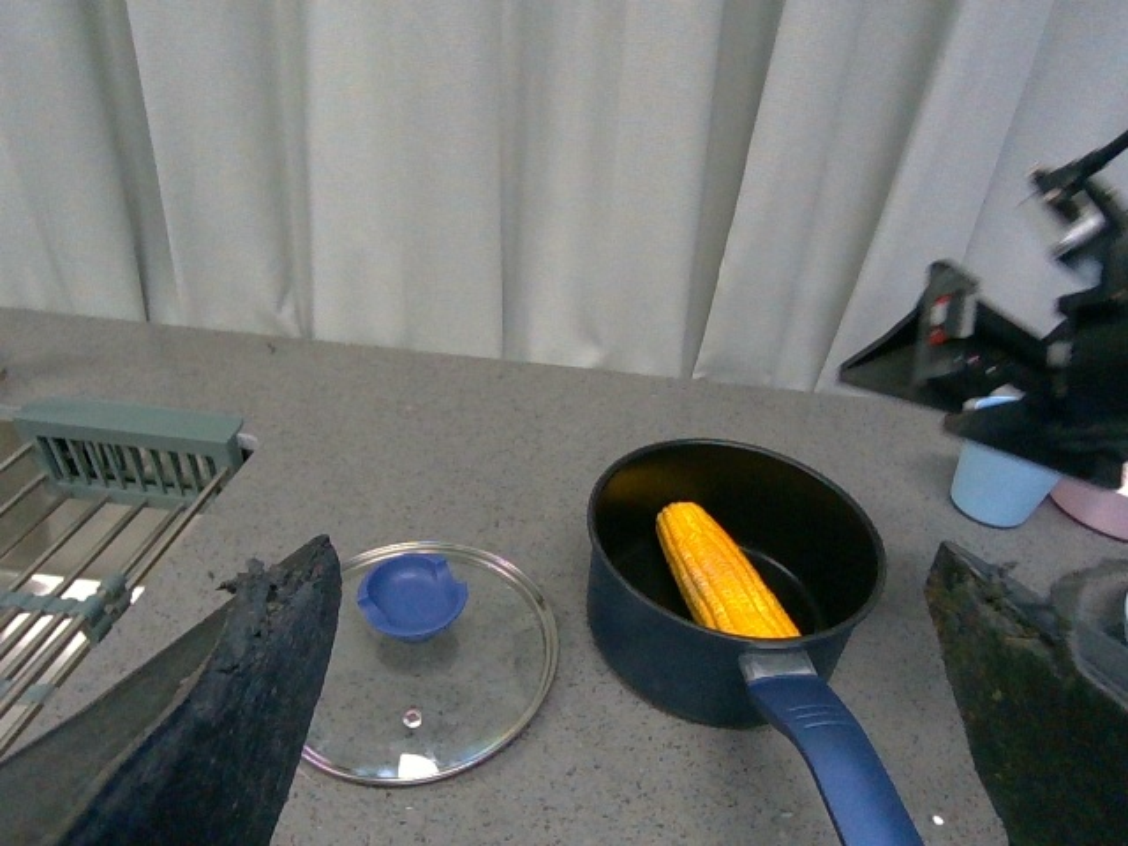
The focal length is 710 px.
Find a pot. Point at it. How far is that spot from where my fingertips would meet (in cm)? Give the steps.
Where the fingertips would meet: pixel (634, 562), depth ≈ 10.2 cm
Pot: pixel (816, 550), depth ≈ 45.1 cm
Ahead = object depth − fingertip depth = 45.1 − 10.2 = 34.9 cm
Right of the fingertips ≈ 15.3 cm
Down from the fingertips ≈ 5.6 cm
Distance = √(ahead² + right² + down²) = √(34.9² + 15.3² + 5.6²) = 38.5 cm
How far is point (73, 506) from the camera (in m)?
0.616
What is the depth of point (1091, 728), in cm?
7.1
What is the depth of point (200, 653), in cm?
7.3
